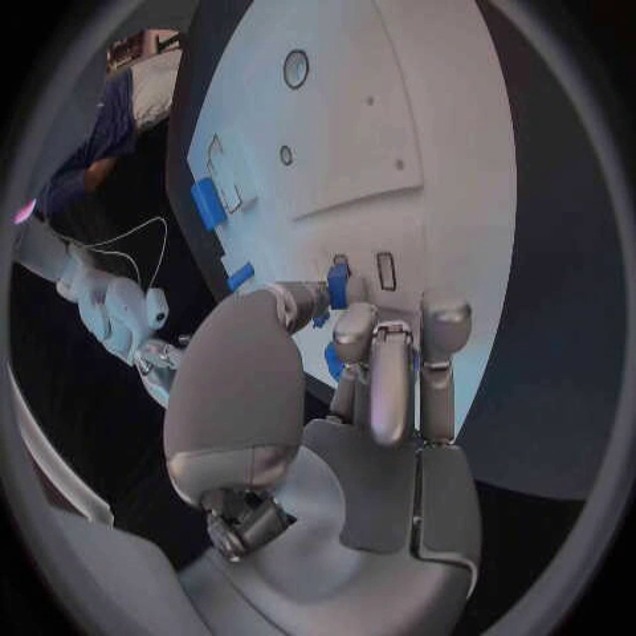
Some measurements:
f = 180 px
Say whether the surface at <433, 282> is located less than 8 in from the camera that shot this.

yes

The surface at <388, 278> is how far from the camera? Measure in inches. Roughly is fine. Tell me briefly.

Around 5 in.

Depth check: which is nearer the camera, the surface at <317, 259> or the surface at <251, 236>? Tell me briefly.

The surface at <317, 259> sits closer.

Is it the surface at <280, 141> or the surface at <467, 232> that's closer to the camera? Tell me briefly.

The surface at <467, 232>, by the look of it.

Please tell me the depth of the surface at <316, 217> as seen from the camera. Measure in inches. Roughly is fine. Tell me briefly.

Maybe 5 in.

